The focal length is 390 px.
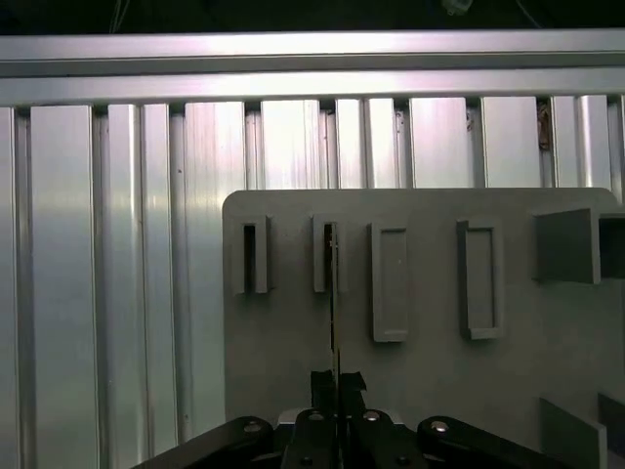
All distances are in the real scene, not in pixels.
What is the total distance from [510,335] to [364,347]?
0.249 feet

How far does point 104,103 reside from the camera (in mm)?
203

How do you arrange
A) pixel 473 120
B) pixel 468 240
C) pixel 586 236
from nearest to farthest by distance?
1. pixel 586 236
2. pixel 468 240
3. pixel 473 120

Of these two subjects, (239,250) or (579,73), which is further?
(579,73)

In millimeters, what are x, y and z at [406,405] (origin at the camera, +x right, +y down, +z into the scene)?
(48, 84, 195)

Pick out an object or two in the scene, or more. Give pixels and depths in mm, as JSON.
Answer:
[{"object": "ram", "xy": [335, 293], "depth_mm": 171}, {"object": "ribbed aluminium table", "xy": [108, 273], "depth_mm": 201}]

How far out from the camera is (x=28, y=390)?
197mm

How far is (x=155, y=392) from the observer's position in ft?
0.654

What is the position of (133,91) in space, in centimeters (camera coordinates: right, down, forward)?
(-9.4, -7.8, 20.2)

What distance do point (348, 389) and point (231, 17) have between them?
1.192 metres

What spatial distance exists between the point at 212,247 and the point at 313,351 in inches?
2.95

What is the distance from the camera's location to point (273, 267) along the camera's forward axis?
0.637 feet

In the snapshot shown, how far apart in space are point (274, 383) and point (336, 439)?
96 mm

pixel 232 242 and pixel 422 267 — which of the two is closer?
pixel 232 242

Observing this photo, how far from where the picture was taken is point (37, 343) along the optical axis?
0.648 ft

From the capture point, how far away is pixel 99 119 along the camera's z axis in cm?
20.7

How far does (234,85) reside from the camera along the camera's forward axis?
20.4 centimetres

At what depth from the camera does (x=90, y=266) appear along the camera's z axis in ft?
0.656
